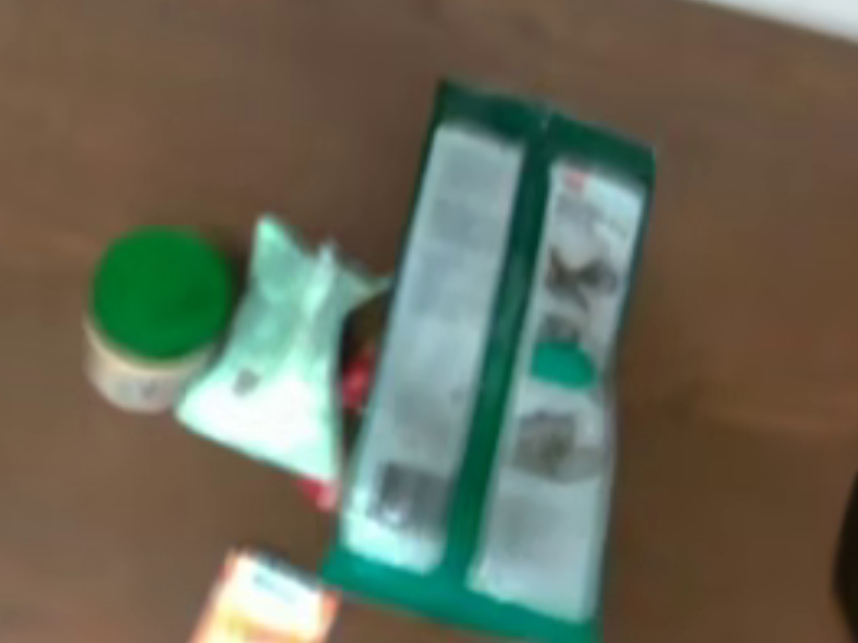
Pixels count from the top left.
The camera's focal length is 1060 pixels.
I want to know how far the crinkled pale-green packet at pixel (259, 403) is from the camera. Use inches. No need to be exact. It's roughly 21 inches from the lens.
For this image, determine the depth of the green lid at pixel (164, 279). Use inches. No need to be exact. About 20 inches.
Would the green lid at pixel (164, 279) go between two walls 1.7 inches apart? no
